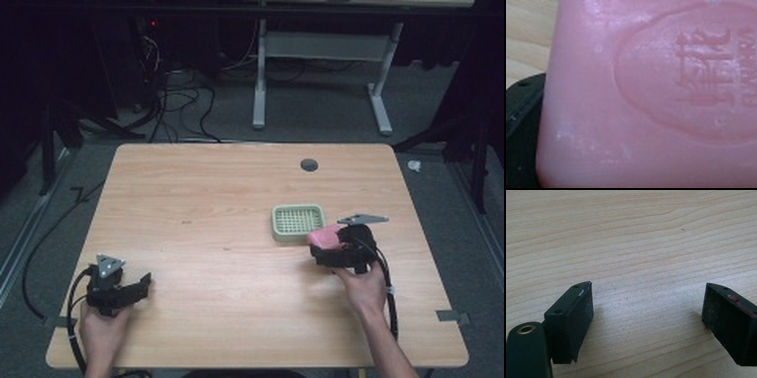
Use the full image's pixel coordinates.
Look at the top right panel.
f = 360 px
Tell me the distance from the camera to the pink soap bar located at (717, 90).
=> 7.0 cm
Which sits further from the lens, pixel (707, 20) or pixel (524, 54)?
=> Pixel (524, 54)
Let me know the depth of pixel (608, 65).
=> 7.5 cm
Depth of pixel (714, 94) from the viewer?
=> 7.0 cm
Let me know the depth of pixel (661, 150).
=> 6.9 cm
